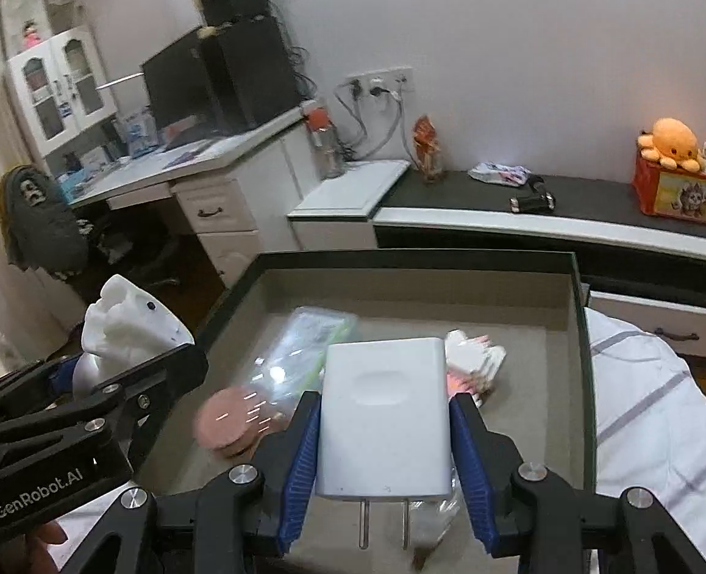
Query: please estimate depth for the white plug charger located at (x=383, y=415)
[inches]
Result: I'd say 4.2 inches.
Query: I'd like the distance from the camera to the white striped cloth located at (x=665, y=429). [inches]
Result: Close to 6.6 inches.
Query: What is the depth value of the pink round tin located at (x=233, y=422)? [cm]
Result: 21.0 centimetres from the camera.
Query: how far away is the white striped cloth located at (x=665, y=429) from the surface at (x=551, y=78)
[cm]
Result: It comes to 111.8 centimetres.
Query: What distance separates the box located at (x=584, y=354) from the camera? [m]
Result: 0.187 metres from the camera.
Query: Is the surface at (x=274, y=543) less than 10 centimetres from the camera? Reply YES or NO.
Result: YES
